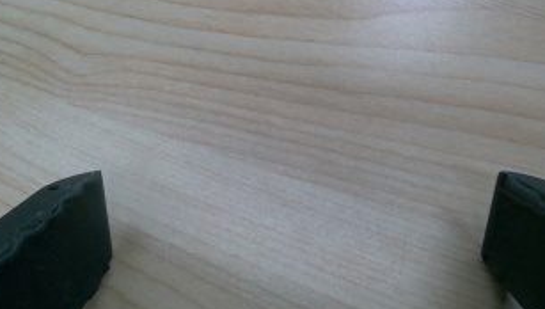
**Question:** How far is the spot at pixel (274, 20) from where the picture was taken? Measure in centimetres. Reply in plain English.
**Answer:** Looking through the camera, the spot at pixel (274, 20) is about 13.3cm away.

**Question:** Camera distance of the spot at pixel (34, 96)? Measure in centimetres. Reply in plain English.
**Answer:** The spot at pixel (34, 96) sits 11.6cm from the camera.

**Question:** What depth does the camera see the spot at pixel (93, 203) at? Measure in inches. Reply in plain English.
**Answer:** The distance from the camera to the spot at pixel (93, 203) is 3.0in.

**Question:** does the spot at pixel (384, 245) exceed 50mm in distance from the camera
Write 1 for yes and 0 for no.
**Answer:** 1

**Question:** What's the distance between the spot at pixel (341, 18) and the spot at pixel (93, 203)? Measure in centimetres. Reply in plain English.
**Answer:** The spot at pixel (93, 203) lies at a distance from the spot at pixel (341, 18) of about 10.0cm.

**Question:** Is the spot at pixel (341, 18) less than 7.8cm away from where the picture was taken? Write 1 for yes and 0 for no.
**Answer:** 0

